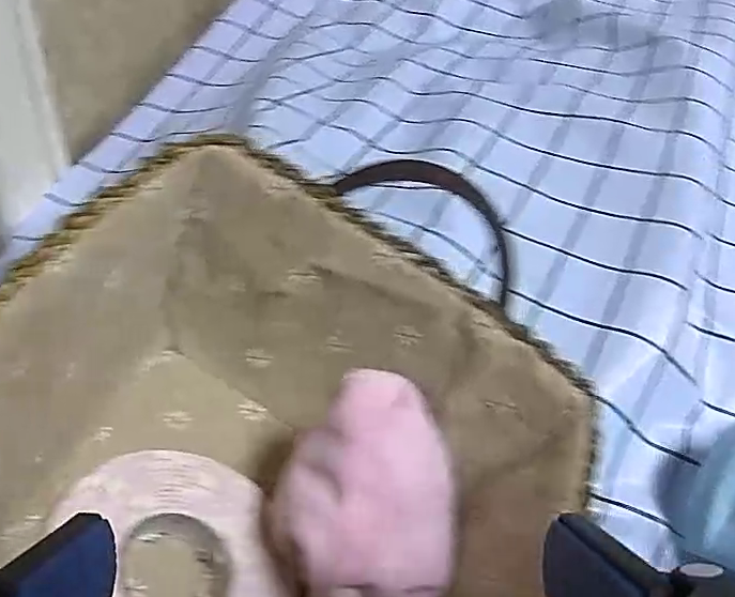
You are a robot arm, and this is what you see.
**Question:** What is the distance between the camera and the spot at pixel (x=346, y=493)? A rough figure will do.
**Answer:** 239 mm

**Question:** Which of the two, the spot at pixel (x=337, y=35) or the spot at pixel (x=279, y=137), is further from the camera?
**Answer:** the spot at pixel (x=337, y=35)

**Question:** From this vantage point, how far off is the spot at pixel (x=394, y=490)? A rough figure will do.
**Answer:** 242 mm

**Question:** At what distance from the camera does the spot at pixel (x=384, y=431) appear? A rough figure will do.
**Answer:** 246 mm

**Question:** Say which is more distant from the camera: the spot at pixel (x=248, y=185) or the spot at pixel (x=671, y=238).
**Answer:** the spot at pixel (x=671, y=238)

